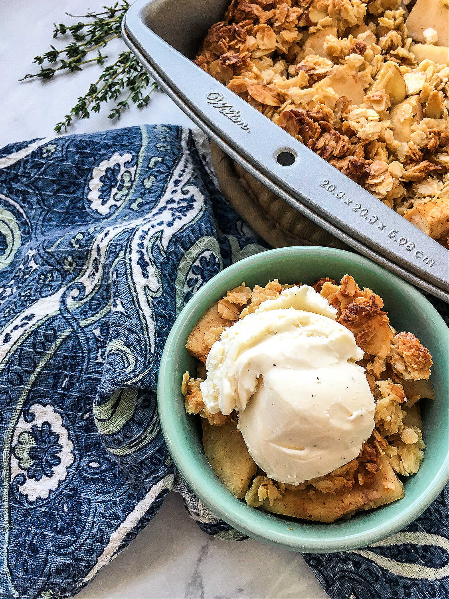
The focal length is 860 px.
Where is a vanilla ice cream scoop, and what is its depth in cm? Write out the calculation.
Pixel: (292, 385)
Endpoints: (263, 303), (324, 474)
Size in pixels = √((324 - 263)² + (474 - 303)²) = 182 px
True size ≈ 6.2 cm
Depth = focal length · true size / size in pixels = 860 · 6.2 / 182 = 29.3 cm
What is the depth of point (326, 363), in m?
0.29
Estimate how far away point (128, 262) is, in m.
0.36
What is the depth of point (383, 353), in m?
0.30
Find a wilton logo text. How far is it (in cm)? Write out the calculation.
Pixel: (226, 110)
Endpoints: (208, 93), (249, 130)
Size in pixels = √((249 - 208)² + (130 - 93)²) = 55 px
True size ≈ 2.2 cm
Depth = focal length · true size / size in pixels = 860 · 2.2 / 55 = 34.4 cm
